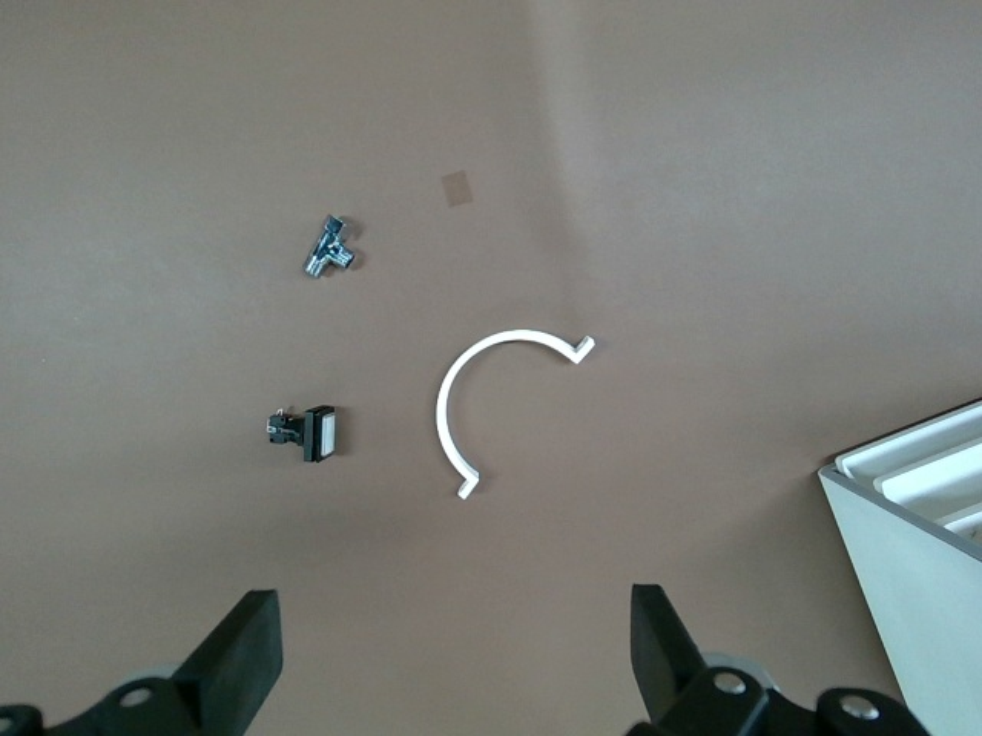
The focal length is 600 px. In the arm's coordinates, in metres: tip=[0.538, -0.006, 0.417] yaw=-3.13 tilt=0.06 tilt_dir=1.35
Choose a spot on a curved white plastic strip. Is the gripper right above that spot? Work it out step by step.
Curved white plastic strip: at (516, 336)
Spot straight below the gripper: (491, 374)
Gap right in the picture ~ 0.024 m
Gap up in the picture ~ 0.037 m
Picture right, in the arm's axes = (cos(yaw), sin(yaw)) = (cos(-3.13), sin(-3.13)) = (-1.000, -0.012)
Picture up, in the arm's axes = (-sin(yaw), cos(yaw)) = (0.012, -1.000)
Move = gap right * picture right + gap up * picture up = 0.024 * (-1.000, -0.012) + 0.037 * (0.012, -1.000) = (-0.024, -0.037) m
Target = tip + move = (0.538, -0.006) + (-0.024, -0.037) = (0.514, -0.043) m
Distance to move = sqrt((-0.024)**2 + (-0.037)**2) = 0.044 m
Lined up (within 0.02 m)? 0.044 >= 0.02, so no
